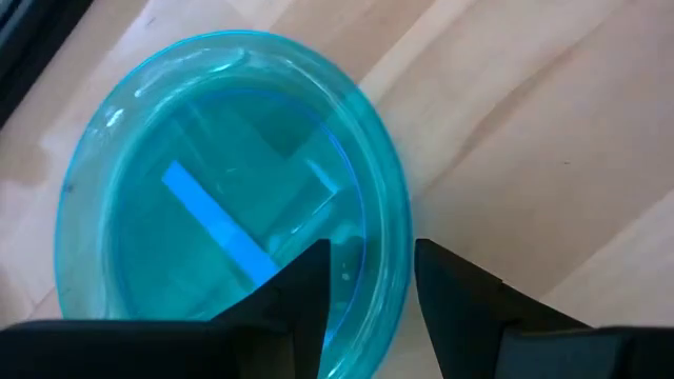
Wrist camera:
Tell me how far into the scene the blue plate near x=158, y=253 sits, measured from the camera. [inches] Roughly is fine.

Its depth is about 6 inches.

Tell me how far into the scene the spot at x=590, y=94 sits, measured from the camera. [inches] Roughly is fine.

Its depth is about 4 inches.

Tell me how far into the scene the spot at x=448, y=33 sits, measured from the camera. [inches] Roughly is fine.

Its depth is about 5 inches.

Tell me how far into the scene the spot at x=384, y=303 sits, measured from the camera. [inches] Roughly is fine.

Its depth is about 5 inches.

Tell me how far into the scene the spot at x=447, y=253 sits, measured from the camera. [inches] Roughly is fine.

Its depth is about 4 inches.

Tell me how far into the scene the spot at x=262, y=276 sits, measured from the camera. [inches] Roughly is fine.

Its depth is about 5 inches.

